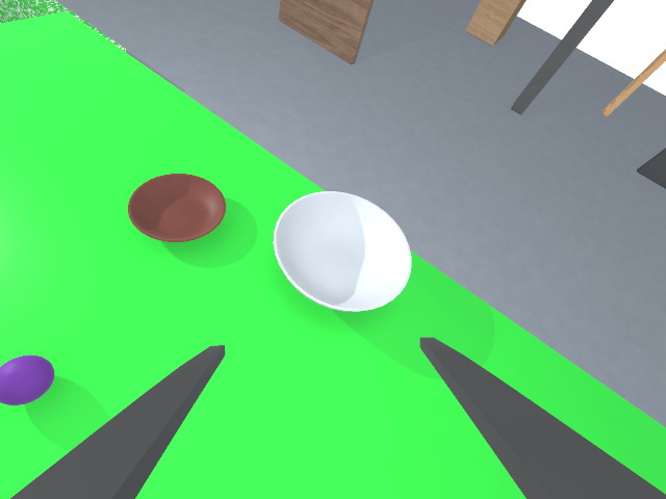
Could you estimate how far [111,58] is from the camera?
0.565 meters

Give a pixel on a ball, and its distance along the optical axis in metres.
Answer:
(25, 379), 0.264 metres

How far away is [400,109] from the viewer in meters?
1.872

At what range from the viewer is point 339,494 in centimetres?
30.5

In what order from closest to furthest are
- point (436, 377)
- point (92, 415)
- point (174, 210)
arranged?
point (92, 415) < point (436, 377) < point (174, 210)

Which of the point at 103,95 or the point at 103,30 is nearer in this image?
the point at 103,95

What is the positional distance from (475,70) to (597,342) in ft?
6.792

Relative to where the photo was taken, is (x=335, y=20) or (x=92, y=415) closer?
(x=92, y=415)

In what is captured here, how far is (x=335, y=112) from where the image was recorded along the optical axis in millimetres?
1696

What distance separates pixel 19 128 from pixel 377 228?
19.74 inches

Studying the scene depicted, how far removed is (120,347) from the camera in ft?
1.071

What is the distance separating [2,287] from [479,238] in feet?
4.865

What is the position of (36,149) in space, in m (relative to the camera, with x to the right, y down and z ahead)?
(-0.388, -0.132, 0.428)

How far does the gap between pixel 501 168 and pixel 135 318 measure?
1909mm

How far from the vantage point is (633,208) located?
1.914m

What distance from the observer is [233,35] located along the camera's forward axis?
186.3 cm

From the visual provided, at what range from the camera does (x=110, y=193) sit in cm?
41.9

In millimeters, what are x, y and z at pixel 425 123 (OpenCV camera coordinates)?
(523, -719, 1859)

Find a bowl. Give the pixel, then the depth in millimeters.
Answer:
[341,251], 456 millimeters
